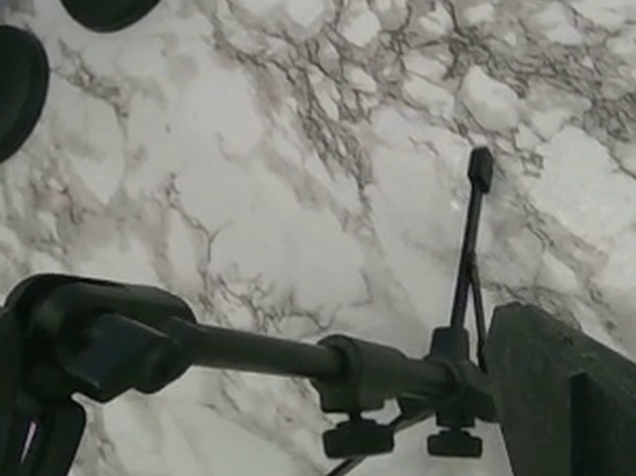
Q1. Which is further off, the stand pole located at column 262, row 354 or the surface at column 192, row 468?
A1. The surface at column 192, row 468

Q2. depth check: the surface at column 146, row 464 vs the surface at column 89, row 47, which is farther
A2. The surface at column 89, row 47

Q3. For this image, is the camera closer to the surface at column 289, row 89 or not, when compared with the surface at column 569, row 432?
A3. No

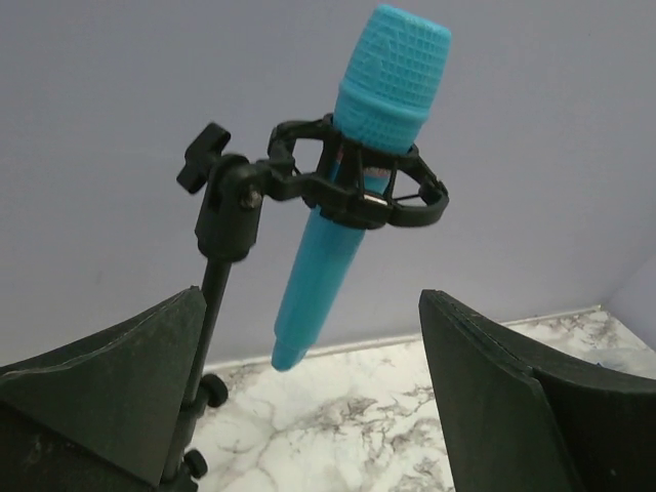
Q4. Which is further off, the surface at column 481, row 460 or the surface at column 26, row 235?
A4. The surface at column 26, row 235

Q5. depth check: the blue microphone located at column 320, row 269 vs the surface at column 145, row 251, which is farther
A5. The surface at column 145, row 251

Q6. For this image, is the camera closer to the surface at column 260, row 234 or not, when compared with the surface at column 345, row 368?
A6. Yes

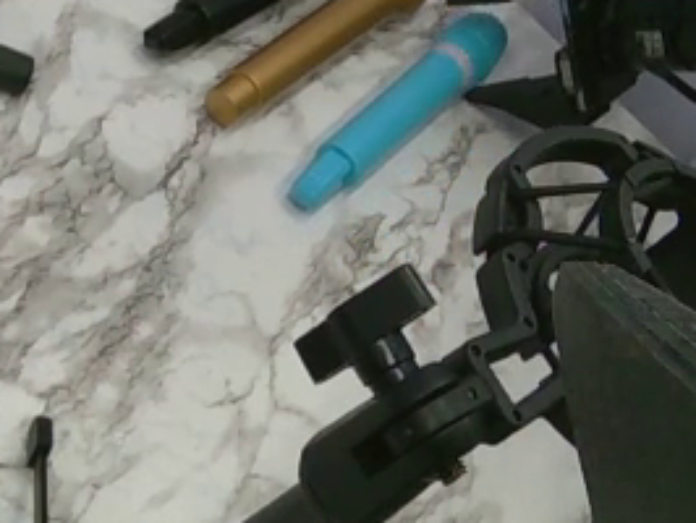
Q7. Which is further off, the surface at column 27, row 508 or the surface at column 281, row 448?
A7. The surface at column 281, row 448

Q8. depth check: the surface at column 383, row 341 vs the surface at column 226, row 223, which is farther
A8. The surface at column 226, row 223

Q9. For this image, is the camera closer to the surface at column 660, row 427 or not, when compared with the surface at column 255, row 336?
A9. Yes

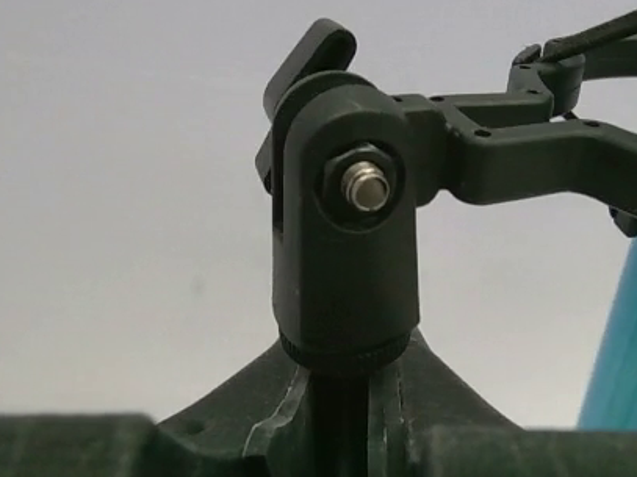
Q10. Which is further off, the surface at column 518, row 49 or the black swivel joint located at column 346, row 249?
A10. The surface at column 518, row 49

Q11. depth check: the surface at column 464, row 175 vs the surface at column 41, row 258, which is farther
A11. The surface at column 41, row 258

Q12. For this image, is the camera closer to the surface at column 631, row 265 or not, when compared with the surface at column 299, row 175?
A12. No

